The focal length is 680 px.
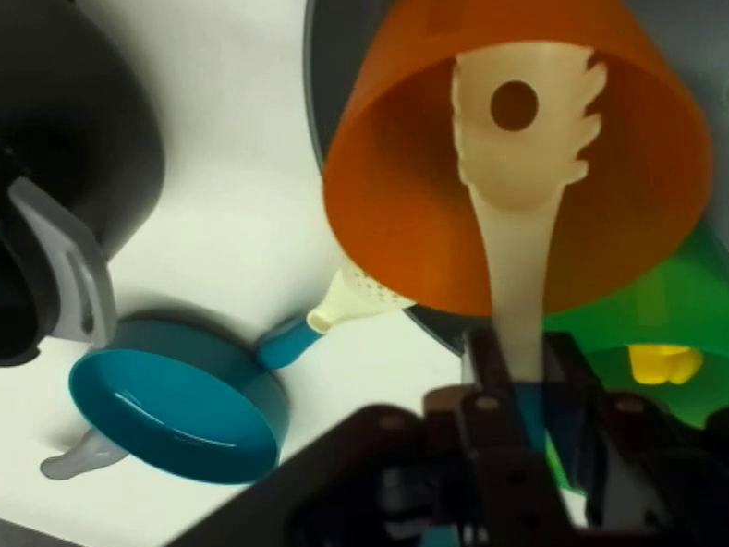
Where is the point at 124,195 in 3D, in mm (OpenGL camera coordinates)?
(-82, 27, -237)

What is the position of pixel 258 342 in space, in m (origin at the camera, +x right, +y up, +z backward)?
(-0.052, -0.034, -0.334)

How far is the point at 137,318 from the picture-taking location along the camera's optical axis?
1.132ft

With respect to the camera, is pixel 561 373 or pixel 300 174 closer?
pixel 561 373

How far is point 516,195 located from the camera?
164 mm

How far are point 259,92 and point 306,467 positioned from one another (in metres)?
0.166

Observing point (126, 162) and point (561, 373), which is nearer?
point (561, 373)

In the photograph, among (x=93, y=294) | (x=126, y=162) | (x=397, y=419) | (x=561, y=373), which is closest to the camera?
(x=397, y=419)

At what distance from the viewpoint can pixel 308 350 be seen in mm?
331

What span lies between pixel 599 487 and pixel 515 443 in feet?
0.091

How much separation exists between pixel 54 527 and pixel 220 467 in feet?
0.850

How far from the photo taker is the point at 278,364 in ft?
1.086

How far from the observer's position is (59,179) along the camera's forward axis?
0.204 m

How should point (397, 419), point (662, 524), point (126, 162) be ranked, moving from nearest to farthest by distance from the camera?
point (662, 524)
point (397, 419)
point (126, 162)

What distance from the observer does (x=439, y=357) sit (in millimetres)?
310

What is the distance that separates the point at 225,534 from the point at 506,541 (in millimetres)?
38

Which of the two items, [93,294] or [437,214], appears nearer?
[437,214]

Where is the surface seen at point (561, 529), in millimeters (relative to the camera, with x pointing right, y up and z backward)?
(25, -33, -86)

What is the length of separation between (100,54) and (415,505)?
182 mm

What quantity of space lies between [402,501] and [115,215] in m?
0.158

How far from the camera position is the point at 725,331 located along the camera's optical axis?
16.4 cm

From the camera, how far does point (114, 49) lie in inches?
9.22

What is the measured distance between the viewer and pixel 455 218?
0.606 feet
